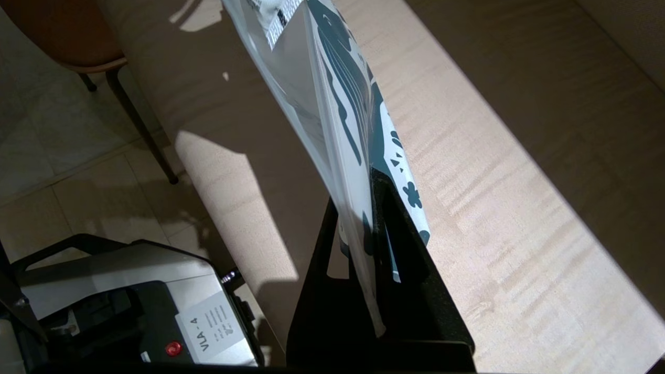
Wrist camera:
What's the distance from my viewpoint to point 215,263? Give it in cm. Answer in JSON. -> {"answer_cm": 88.3}
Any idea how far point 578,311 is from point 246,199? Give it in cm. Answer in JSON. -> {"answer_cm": 21.9}
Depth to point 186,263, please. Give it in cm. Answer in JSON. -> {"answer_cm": 66.0}
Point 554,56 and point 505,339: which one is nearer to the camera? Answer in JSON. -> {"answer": "point 505,339"}
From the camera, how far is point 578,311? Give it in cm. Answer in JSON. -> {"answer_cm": 20.9}
